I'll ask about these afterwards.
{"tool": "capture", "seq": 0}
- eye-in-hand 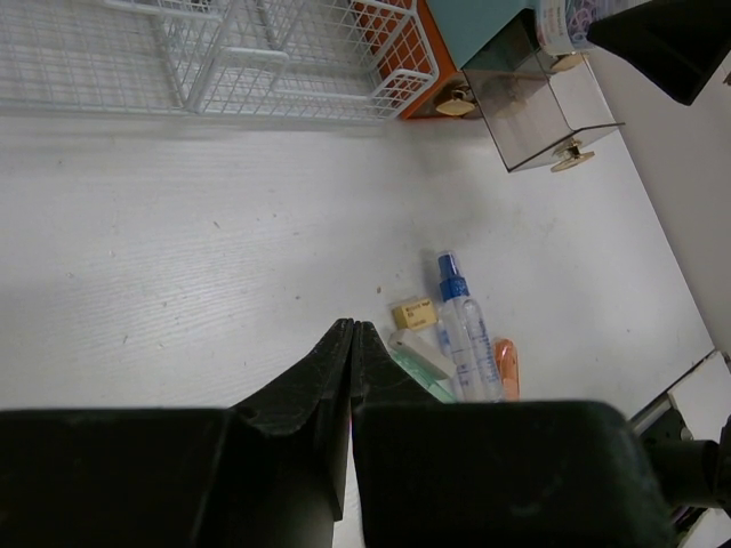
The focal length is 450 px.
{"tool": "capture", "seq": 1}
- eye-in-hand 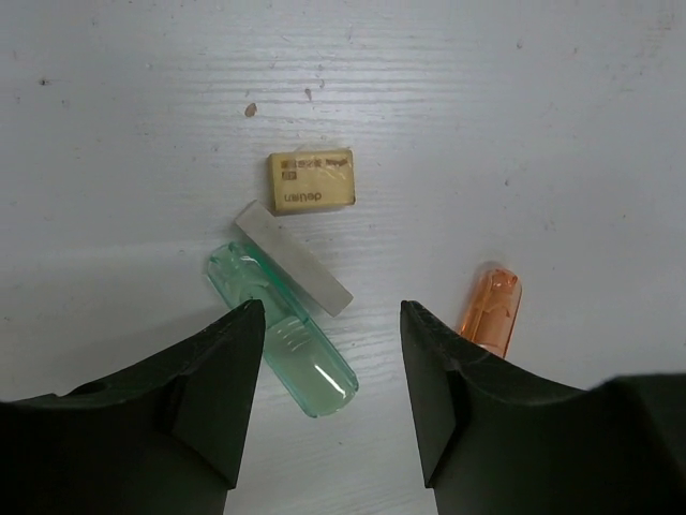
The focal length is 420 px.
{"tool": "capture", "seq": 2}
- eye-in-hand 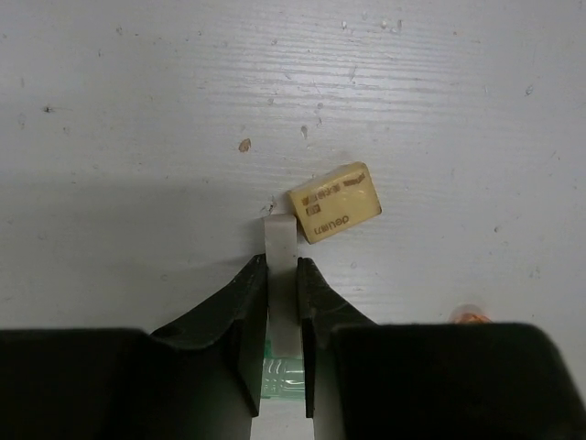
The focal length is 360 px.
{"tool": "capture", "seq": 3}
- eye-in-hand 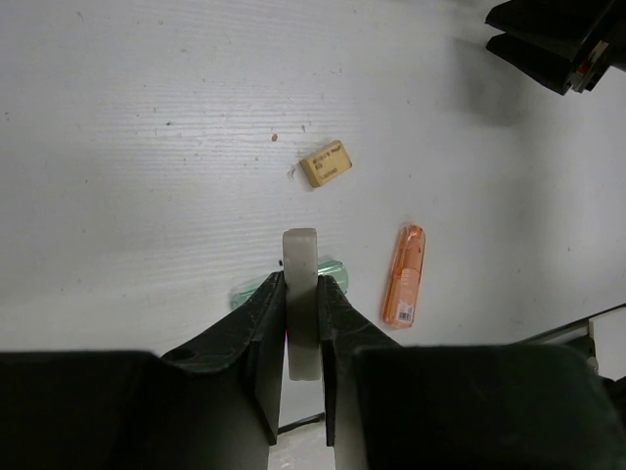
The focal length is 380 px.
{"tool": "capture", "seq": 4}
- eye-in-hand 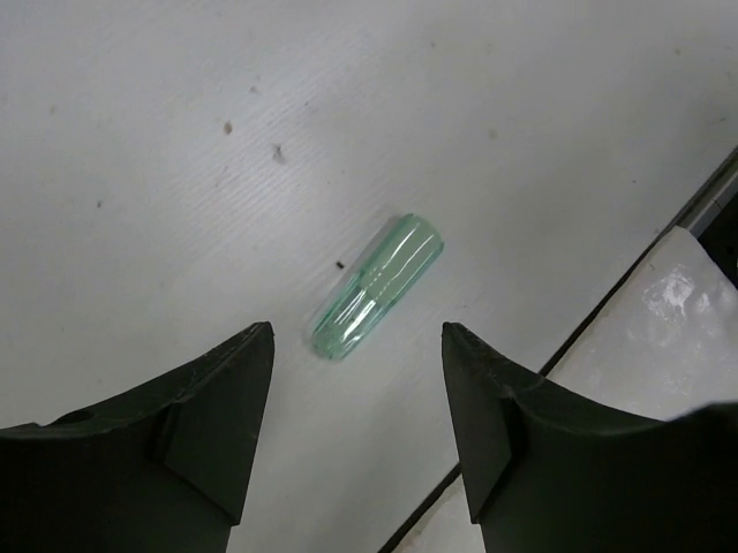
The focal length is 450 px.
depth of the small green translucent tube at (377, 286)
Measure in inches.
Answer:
8.8 inches from the camera.
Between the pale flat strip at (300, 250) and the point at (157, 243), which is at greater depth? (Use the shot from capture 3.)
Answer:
The point at (157, 243), it's more distant.
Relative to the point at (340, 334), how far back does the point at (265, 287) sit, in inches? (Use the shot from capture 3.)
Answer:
Looks like 1.6 inches.
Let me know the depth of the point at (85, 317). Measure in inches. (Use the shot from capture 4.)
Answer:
About 8.1 inches.
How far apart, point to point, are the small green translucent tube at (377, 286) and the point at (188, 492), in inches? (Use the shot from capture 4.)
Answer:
It's about 5.9 inches.
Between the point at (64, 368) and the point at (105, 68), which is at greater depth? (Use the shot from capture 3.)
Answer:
I'd go with the point at (105, 68).
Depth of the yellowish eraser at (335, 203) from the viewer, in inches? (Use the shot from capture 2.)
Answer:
5.5 inches.
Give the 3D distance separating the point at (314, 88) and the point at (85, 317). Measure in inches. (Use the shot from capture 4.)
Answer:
Close to 6.2 inches.
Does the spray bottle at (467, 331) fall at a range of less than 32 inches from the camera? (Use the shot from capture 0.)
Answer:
Yes.
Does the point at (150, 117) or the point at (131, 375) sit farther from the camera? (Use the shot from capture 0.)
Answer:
The more distant is the point at (150, 117).
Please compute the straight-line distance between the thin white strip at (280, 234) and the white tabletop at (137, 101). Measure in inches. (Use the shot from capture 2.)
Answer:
~2.8 inches
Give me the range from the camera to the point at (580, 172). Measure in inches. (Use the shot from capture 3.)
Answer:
It's 17.4 inches away.
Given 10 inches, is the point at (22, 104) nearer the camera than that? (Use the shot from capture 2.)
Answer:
Yes.
